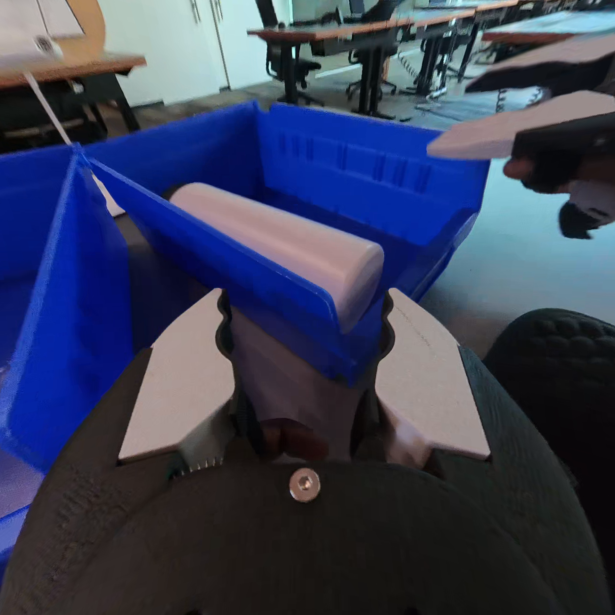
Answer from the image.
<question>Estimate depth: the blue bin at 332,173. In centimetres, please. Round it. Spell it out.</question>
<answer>Thirty centimetres</answer>
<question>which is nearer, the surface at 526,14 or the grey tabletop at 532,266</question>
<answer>The grey tabletop at 532,266</answer>
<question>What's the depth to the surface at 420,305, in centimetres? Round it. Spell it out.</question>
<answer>Twenty-three centimetres</answer>
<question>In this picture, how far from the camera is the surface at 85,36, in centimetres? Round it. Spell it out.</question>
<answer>Twenty-nine centimetres</answer>
